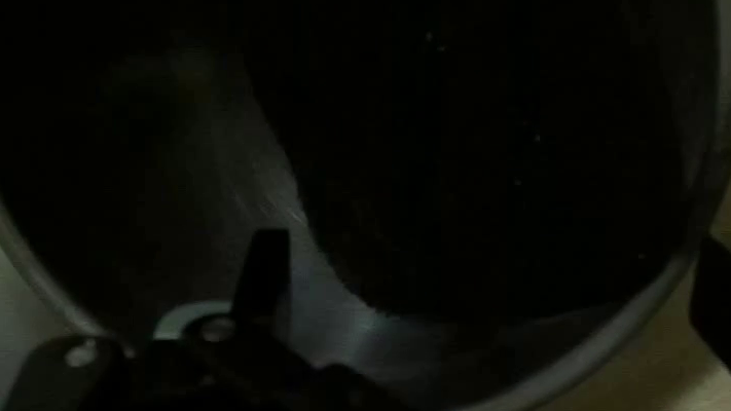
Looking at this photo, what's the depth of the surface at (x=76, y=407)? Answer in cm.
9.6 cm

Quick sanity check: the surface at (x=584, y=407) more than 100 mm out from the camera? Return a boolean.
True

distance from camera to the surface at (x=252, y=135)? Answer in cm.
29.4 cm

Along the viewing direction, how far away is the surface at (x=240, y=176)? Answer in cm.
29.5 cm

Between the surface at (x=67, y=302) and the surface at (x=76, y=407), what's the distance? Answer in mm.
146 mm

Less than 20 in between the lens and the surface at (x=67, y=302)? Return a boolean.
True

